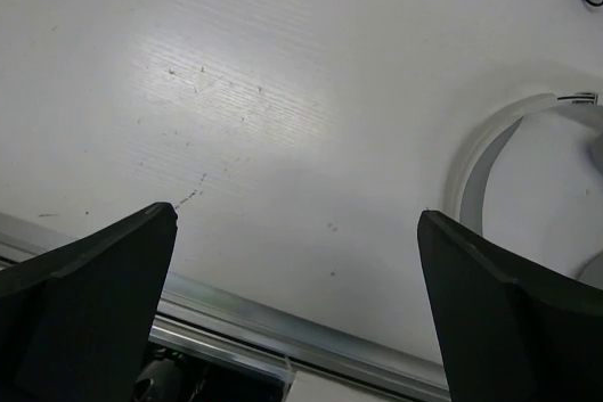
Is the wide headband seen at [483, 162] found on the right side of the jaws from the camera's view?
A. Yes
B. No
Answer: A
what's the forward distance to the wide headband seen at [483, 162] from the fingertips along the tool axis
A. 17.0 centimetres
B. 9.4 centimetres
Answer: A
